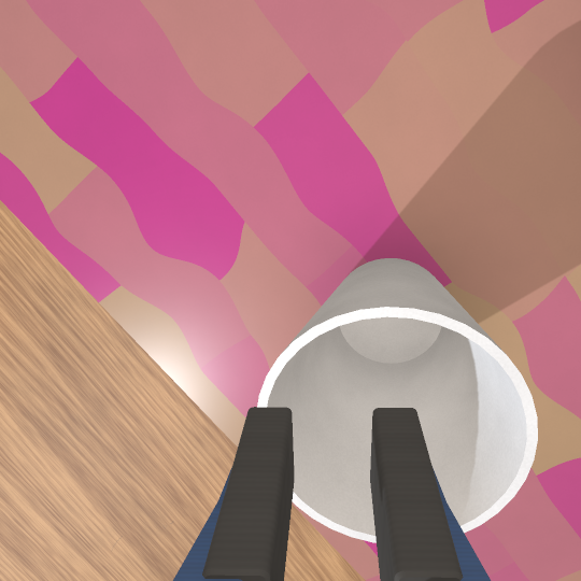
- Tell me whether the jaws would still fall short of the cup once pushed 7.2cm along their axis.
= Yes.
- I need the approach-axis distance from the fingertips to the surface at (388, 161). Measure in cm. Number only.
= 14.1
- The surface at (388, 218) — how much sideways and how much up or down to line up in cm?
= 2.7 right, then 1.6 up
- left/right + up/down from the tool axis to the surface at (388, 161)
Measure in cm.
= 2.6 right, then 4.2 up
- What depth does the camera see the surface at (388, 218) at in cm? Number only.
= 21.8
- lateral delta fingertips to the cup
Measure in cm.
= 3.4 right
